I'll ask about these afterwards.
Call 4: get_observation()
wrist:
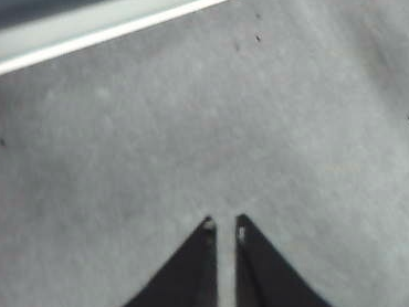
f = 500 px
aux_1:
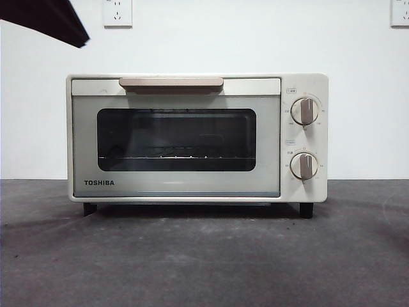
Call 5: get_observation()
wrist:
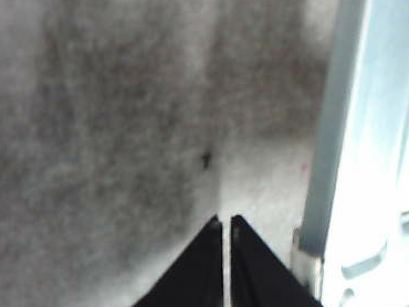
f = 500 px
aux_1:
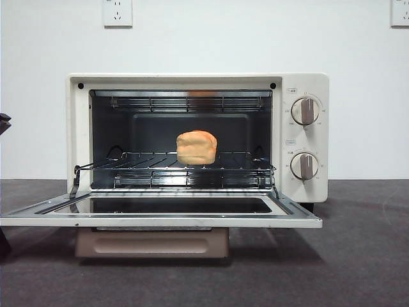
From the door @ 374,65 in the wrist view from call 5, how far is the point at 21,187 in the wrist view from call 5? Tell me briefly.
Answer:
Around 7.1cm, point to point.
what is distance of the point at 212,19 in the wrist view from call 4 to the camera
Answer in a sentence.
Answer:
It's 40.3cm away.
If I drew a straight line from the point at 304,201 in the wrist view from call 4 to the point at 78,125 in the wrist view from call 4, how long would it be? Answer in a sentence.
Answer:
The distance is about 17.7cm.
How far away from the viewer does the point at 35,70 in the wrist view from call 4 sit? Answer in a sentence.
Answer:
The depth is 33.3cm.
